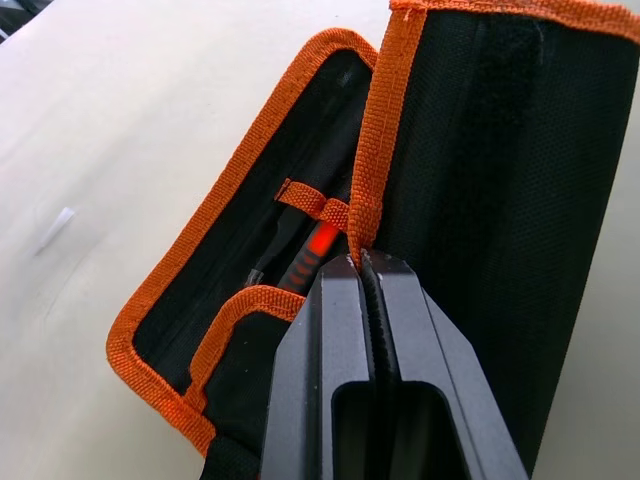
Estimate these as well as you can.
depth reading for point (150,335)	6.0 inches
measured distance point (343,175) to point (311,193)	0.6 inches
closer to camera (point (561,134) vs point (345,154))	point (561,134)
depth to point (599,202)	3.9 inches
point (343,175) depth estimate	5.9 inches
